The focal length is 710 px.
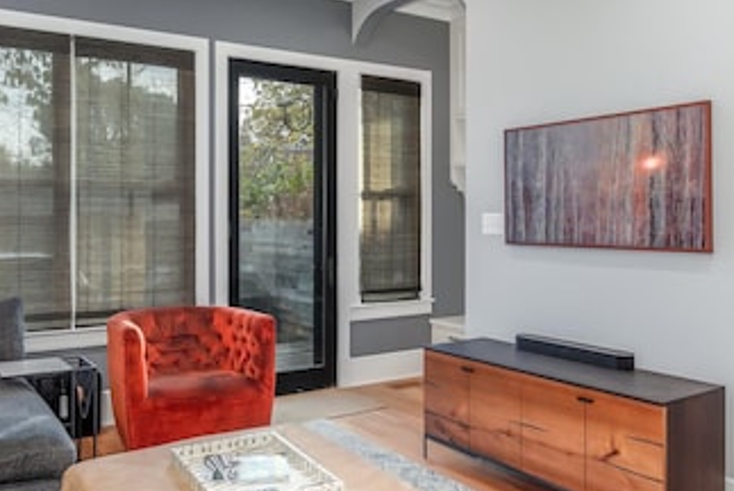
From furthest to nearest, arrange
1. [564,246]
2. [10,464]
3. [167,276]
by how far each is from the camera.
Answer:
[167,276] → [564,246] → [10,464]

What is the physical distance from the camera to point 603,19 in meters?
3.29

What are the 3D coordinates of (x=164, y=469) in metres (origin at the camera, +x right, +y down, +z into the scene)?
(-0.63, 0.69, 2.18)

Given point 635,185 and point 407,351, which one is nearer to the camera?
point 635,185

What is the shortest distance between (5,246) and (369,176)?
98.4 inches

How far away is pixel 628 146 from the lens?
313cm

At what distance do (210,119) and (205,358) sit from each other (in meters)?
1.50

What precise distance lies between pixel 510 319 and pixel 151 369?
6.31 ft

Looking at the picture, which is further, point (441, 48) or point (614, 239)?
point (441, 48)

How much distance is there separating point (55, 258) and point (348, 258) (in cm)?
197

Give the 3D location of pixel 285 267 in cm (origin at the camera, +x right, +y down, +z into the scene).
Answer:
(-57, 14, 483)

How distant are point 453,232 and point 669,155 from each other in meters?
2.70

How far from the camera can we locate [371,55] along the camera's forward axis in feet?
16.9

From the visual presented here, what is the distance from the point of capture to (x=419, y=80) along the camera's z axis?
540 centimetres

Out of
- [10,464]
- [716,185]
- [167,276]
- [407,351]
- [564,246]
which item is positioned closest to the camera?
[10,464]

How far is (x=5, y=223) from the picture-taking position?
146 inches

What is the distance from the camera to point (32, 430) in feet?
8.22

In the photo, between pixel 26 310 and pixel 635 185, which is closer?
pixel 635 185

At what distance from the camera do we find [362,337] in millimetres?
5154

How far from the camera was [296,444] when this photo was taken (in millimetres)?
2429

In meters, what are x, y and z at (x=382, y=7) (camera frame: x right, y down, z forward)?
(0.10, -1.61, 4.75)

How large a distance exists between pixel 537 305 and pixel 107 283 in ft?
7.91

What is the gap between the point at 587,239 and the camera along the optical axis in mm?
3312
